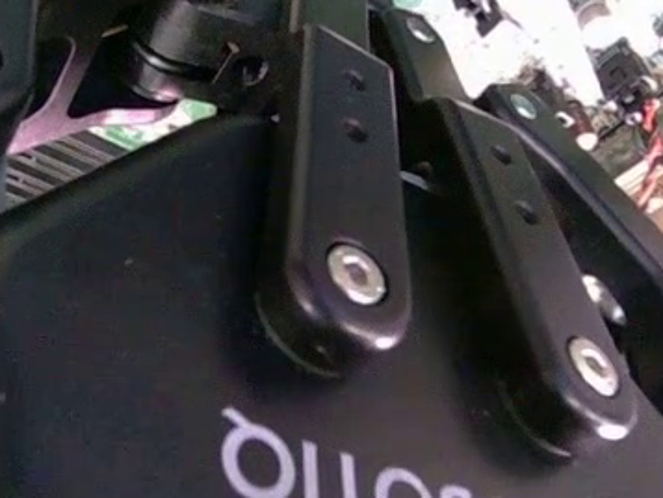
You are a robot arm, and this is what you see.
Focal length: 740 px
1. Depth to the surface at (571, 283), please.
about 3.2 inches
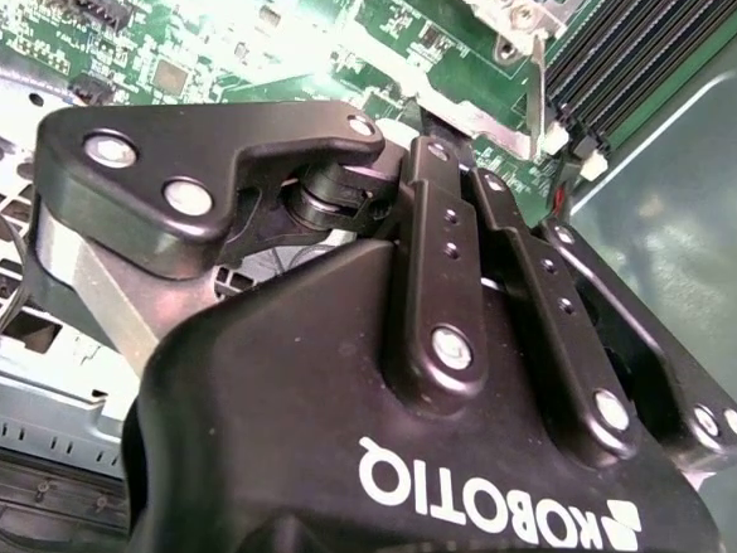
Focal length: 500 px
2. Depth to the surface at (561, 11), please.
about 6.5 inches
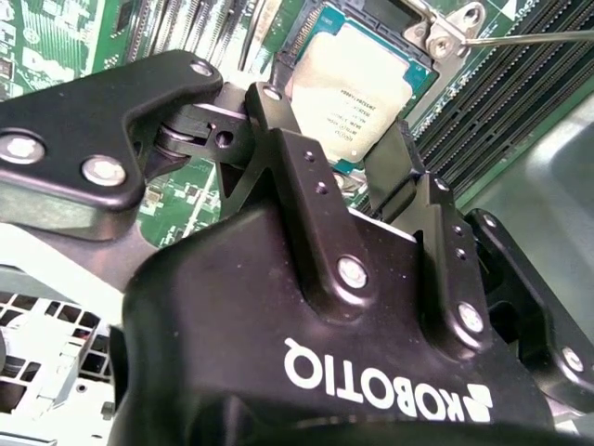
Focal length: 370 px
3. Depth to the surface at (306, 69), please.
about 5.1 inches
